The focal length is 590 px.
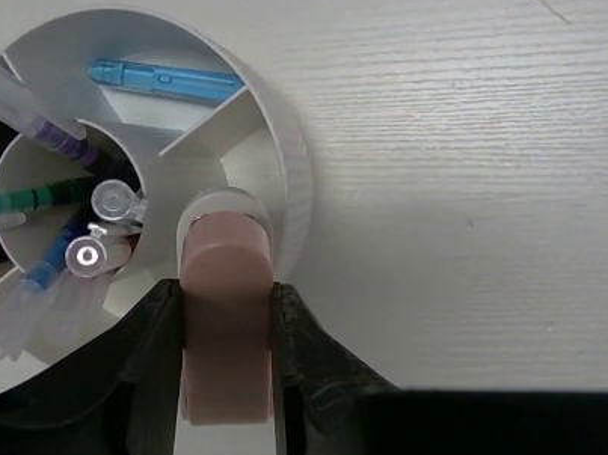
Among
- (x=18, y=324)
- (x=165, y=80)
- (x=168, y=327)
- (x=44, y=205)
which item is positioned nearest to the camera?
(x=168, y=327)

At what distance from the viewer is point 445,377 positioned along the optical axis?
30.4 cm

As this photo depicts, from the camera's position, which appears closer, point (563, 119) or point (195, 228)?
point (195, 228)

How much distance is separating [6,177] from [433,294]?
20.3cm

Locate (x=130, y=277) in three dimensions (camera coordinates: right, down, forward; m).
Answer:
(-0.065, 0.019, 0.217)

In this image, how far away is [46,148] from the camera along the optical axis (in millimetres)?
211

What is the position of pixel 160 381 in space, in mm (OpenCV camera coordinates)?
(-26, 29, 107)

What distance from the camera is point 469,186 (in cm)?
29.4

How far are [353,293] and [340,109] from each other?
0.307 feet

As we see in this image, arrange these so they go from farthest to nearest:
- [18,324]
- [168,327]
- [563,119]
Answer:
1. [563,119]
2. [18,324]
3. [168,327]

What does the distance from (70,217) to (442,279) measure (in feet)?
0.589

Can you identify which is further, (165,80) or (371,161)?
(371,161)

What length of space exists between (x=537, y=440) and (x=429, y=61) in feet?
0.912

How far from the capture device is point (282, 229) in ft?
0.715

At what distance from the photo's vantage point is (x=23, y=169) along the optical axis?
8.25 inches

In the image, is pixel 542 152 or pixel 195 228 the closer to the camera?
pixel 195 228

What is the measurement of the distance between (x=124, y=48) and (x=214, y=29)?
62mm

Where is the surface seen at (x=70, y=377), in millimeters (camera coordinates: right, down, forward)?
(-34, 22, 83)

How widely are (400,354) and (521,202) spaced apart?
95 millimetres

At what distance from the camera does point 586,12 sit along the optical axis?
27.8 cm

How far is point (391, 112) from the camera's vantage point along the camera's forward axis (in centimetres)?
29.7

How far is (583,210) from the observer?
287 millimetres

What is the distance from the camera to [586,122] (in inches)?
11.13
